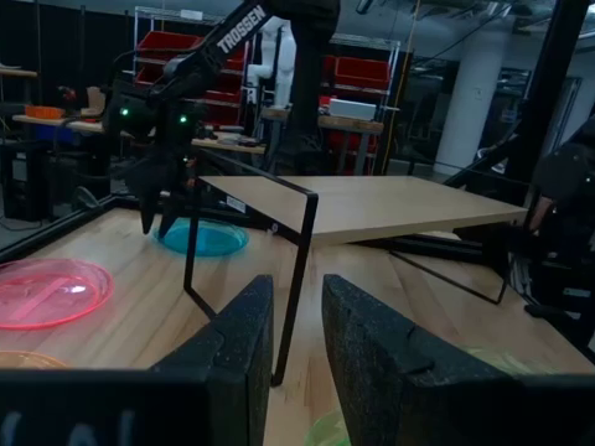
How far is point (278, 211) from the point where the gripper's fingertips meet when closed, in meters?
0.239

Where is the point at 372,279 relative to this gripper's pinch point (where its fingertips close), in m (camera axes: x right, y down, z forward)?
(0.114, 0.068, 0.525)

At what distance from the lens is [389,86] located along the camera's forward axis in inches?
143.88

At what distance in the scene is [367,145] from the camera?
2788 millimetres

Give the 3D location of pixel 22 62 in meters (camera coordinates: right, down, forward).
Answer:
(-2.797, -1.639, 3.864)

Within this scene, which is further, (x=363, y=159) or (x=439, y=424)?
(x=363, y=159)

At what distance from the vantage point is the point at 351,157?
374.4 cm

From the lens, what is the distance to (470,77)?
422.1 cm

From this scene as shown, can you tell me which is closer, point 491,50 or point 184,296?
point 184,296

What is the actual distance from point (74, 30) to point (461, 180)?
452.5 cm

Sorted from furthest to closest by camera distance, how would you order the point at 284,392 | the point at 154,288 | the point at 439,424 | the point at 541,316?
the point at 541,316 > the point at 154,288 > the point at 284,392 > the point at 439,424

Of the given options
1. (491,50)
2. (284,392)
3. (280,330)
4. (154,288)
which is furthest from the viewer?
(491,50)

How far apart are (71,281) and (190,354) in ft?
1.601

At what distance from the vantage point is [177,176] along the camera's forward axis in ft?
1.996

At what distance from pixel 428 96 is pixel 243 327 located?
4622 mm

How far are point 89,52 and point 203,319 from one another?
14.792ft

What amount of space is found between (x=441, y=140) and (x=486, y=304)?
4.050 m

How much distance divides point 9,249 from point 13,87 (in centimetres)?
394.9

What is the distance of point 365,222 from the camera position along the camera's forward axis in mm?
393

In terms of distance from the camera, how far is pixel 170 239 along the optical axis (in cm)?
65.2

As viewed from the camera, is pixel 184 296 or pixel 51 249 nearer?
pixel 184 296

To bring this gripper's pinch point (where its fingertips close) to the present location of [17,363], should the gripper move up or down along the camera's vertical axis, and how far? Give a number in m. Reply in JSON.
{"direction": "down", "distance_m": 0.104}

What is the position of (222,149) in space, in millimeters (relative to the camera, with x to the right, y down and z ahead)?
(-557, -543, 2933)

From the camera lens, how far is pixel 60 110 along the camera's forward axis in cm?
303.3

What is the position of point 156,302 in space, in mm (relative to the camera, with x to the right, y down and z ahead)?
(-168, 95, 464)

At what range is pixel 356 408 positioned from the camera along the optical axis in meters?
0.080

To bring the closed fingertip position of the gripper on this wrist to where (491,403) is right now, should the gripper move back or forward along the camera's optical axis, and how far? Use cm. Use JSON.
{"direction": "back", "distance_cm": 6.8}
